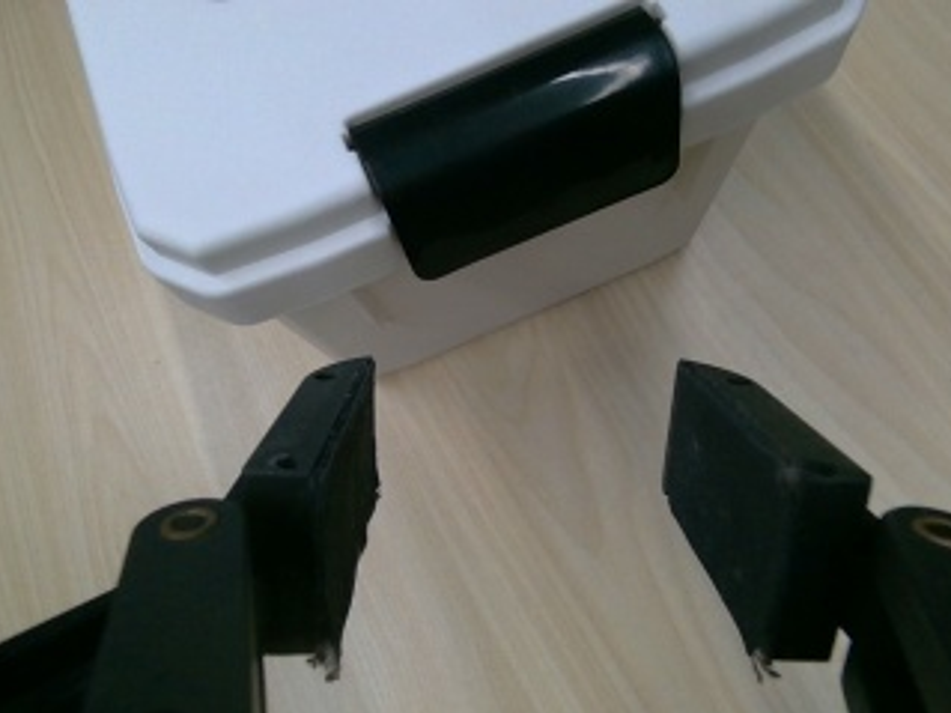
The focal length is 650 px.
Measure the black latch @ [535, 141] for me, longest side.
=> 6.5cm
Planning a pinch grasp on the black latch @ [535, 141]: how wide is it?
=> 3.5cm
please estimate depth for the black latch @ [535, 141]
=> 13.4cm
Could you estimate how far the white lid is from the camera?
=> 14.2cm
